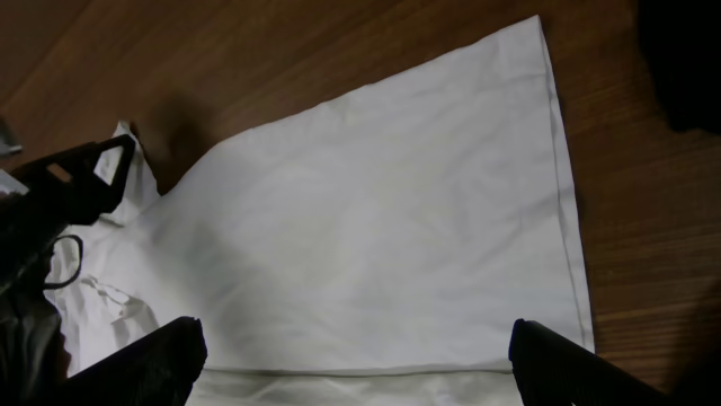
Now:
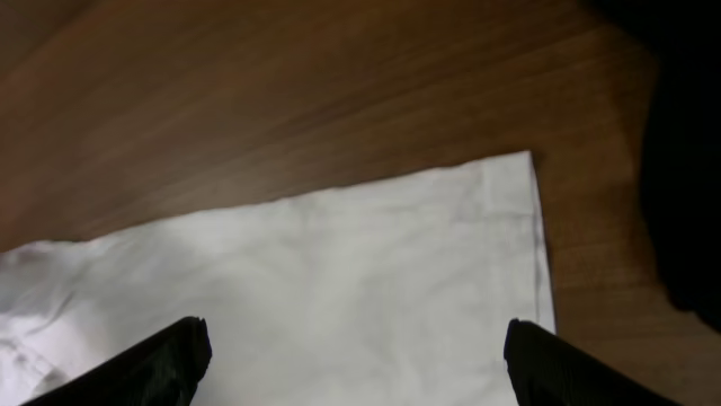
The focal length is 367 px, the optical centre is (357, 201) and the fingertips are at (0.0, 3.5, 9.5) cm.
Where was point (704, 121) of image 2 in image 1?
out of view
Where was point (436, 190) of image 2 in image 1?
[457, 68]
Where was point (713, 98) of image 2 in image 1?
out of view
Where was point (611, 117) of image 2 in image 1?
out of view
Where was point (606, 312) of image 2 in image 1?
[615, 147]
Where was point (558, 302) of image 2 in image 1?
[572, 147]
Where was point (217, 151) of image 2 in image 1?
[259, 74]
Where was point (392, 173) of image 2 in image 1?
[417, 61]
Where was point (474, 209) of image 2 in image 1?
[492, 78]
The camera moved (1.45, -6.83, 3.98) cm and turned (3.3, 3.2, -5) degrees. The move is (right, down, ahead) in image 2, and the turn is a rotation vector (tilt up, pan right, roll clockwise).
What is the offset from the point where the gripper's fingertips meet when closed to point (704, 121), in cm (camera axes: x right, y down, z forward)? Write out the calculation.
Same point in image 1: out of view, so can't triangulate
Depth by eye ≈ 17.7 cm
Right of the camera ≈ 17.0 cm
Down from the camera ≈ -3.9 cm
From the fingertips = (right, down, depth) − fingertips = (17.0, -3.9, 17.7) − (0.0, 3.5, 9.5) = (17.0, -7.4, 8.2) cm
Between the fingers? no
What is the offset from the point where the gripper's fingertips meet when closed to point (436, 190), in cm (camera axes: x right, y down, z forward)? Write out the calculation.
Same point in image 1: (457, 68)
Lens distortion: small
Without the rotation = (457, 68) rotated by (-3.3, -3.2, 5) degrees = (444, 101)
Disparity in y = 101 − 190 = -89 px
Pixels from centre = 101 − 201 = -100 px
Depth = (focal length × move down − pixels from centre × move ahead) ÷ disparity = (367 × (-6.83) − (-100) × 3.98) ÷ (-89) = (-2506.61 − (-398)) ÷ (-89) = -2108.61 ÷ (-89) = 23.7 cm
Right of the camera = (x − centre x) × depth ÷ focal length = (436 − 357) × 23.7 ÷ 367 = 5.1 cm
Down from the camera = (y − centre y) × depth ÷ focal length = (190 − 201) × 23.7 ÷ 367 = -0.7 cm
From the fingertips = (right, down, depth) − fingertips = (5.1, -0.7, 23.7) − (0.0, 3.5, 9.5) = (5.1, -4.2, 14.2) cm
Between the fingers? no
